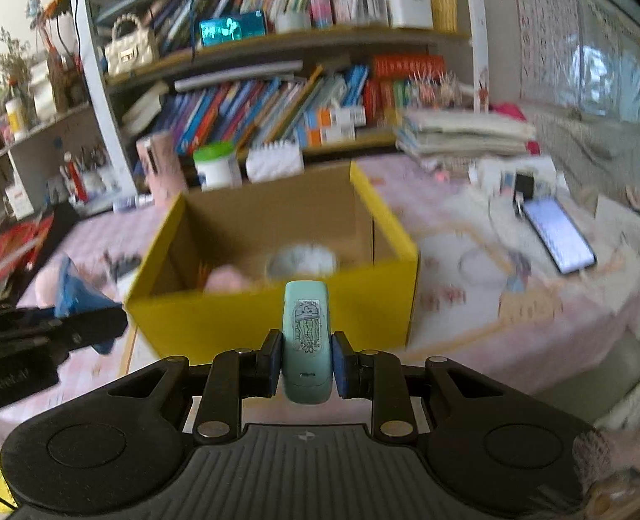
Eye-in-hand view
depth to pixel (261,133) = 76.1 cm
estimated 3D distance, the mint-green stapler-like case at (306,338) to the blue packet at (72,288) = 12.5 cm
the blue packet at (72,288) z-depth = 12.5 cm
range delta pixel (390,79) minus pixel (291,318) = 61.3 cm
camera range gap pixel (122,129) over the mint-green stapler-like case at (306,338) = 49.0 cm
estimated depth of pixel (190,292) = 37.3 cm
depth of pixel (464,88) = 72.2 cm
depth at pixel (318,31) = 57.3 cm
